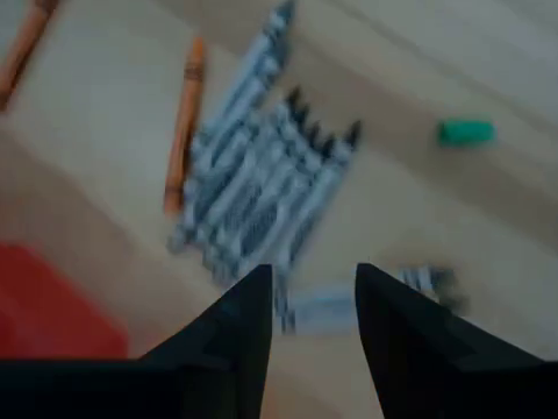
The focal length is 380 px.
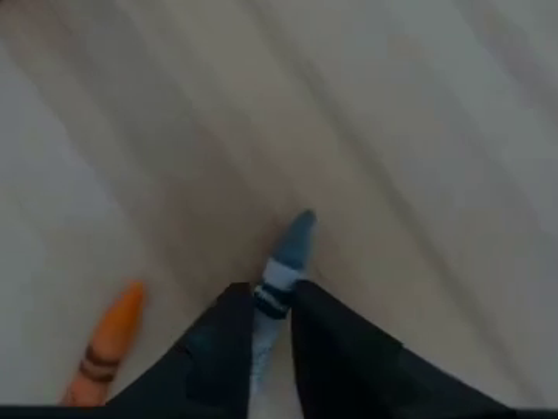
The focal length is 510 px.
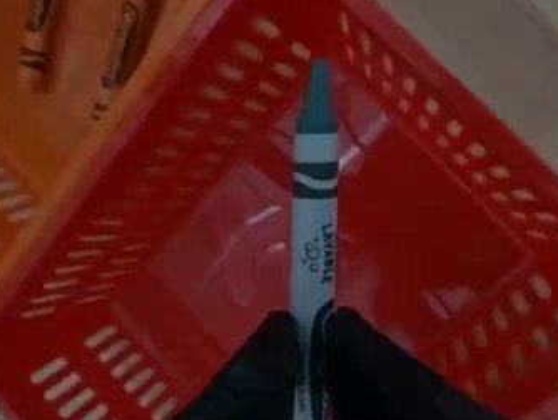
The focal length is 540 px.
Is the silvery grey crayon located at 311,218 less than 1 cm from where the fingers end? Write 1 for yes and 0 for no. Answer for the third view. 0
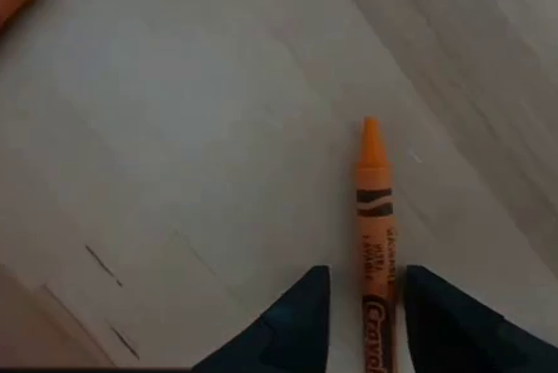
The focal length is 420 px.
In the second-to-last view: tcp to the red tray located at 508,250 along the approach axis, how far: Looking down the gripper's axis, the fingertips are behind the red tray located at 508,250 by 4.6 cm.
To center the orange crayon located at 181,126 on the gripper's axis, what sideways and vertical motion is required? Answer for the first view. Aligning the claw with the orange crayon located at 181,126 in the gripper frame takes 6.2 cm to the left and 2.8 cm up.
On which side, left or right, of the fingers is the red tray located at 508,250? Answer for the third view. To line up with the red tray located at 508,250, the gripper must shift right.
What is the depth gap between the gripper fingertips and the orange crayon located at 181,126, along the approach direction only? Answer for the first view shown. In the gripper's forward direction, the gap from the tips to the orange crayon located at 181,126 measures 10.1 cm.
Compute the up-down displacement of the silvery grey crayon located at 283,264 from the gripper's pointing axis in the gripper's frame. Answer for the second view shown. In the tool frame, the up-or-down offset from the tool line to the silvery grey crayon located at 283,264 is 0.7 cm up.
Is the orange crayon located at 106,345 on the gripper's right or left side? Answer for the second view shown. To bring the tool in line with the orange crayon located at 106,345, nudge it left.
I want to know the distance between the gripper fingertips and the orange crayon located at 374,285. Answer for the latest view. The Euclidean distance from the gripper fingertips to the orange crayon located at 374,285 is 0.9 cm.
